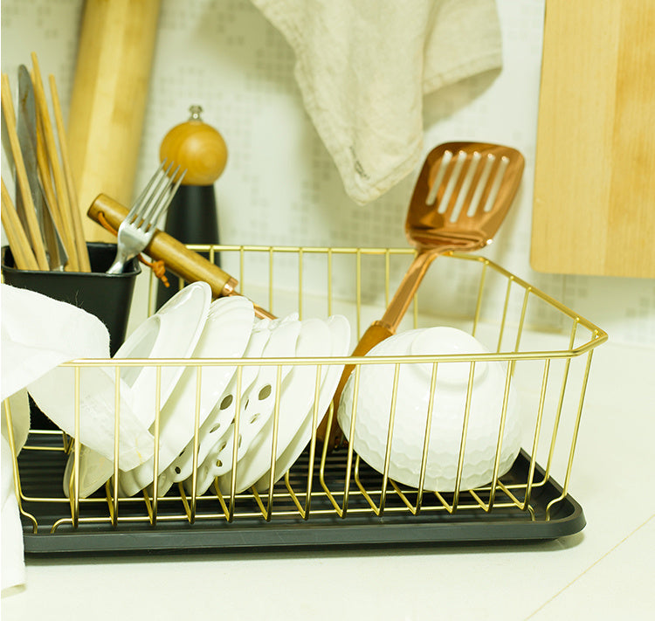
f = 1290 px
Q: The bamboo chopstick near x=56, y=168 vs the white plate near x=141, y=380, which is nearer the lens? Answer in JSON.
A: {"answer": "white plate"}
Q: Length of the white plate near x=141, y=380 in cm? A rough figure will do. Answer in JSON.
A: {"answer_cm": 16}
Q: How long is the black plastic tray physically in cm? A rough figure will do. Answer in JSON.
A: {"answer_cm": 35}
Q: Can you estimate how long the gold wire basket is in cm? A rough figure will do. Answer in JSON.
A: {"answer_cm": 41}
